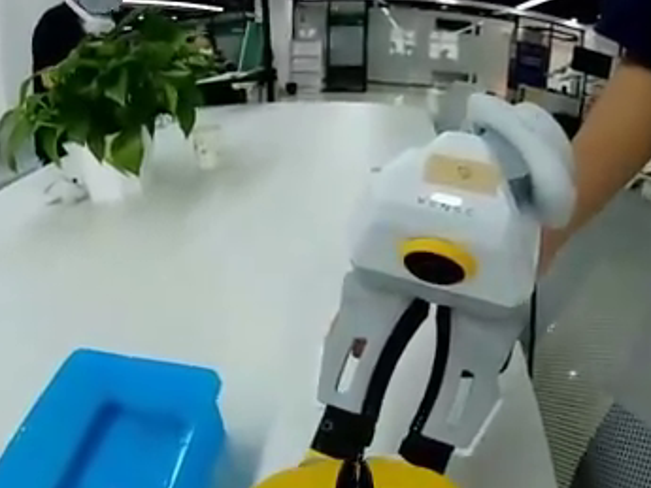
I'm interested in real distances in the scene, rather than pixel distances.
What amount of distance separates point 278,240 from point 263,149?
0.485 m

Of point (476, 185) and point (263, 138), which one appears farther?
point (263, 138)

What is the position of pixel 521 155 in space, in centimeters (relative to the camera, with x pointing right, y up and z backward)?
(7.1, 3.4, -13.1)

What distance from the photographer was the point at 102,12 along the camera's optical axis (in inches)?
46.87

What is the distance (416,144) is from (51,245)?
0.845 m

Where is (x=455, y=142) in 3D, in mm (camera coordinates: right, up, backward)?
(47, 38, -138)

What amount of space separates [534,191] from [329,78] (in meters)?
6.583

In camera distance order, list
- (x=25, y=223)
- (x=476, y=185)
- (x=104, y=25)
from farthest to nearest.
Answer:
(x=104, y=25) > (x=25, y=223) > (x=476, y=185)

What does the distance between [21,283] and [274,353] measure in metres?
0.380

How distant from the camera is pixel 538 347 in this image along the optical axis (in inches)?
12.53

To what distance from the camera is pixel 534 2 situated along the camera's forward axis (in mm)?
4704

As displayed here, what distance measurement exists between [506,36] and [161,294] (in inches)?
254.75

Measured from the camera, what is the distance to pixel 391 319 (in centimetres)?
17.5

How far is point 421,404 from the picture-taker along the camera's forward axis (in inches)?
6.31

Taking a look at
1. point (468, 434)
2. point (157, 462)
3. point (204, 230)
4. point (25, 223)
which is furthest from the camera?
point (25, 223)

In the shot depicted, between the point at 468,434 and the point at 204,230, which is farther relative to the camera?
the point at 204,230

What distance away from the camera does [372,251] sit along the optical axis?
0.146m

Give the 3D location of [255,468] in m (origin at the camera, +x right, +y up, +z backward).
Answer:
(-0.046, -0.140, -0.220)

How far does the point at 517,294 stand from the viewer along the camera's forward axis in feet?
0.447

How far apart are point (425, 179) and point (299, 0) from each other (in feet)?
22.429

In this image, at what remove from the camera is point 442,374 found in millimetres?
159

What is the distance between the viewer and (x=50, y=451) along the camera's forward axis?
190 mm

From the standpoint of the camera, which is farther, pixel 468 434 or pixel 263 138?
pixel 263 138
